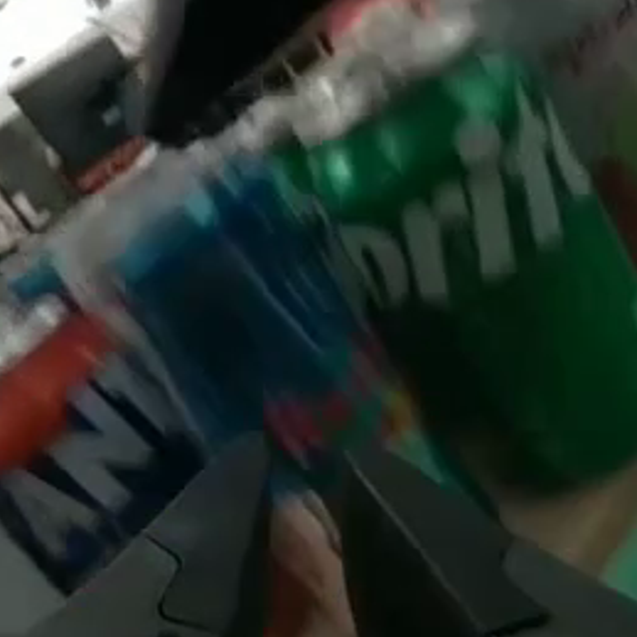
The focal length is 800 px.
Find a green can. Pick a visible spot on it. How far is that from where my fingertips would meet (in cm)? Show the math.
Where the fingertips would meet: at (304, 468), depth ≈ 11.0 cm
Green can: at (515, 318), depth ≈ 20.1 cm
Forward = object depth - fingertip depth = 20.1 - 11.0 = 9.1 cm
Right of the fingertips ≈ 6.2 cm
Down from the fingertips ≈ -2.2 cm
Total distance = √(forward² + right² + down²) = √(9.1² + 6.2² + (-2.2)²) = 11.2 cm
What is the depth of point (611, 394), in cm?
20.9
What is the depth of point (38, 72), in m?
3.159
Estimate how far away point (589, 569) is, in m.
0.203
